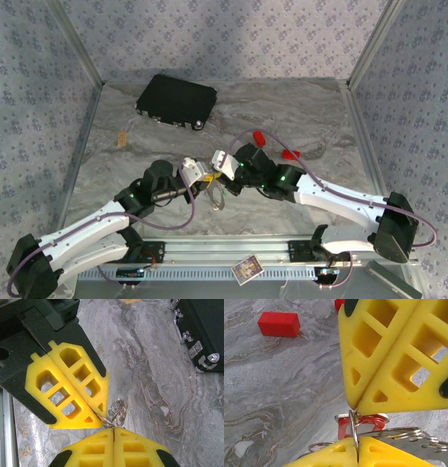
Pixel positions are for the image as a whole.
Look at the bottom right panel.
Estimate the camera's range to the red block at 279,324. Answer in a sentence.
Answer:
Relative to the camera, the red block at 279,324 sits at a depth of 37 cm.
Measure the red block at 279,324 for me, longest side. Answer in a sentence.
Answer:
Measured along its longest side, the red block at 279,324 is about 7 cm.
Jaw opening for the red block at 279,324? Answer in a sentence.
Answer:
Side to side, the width of the red block at 279,324 is about 4 cm.
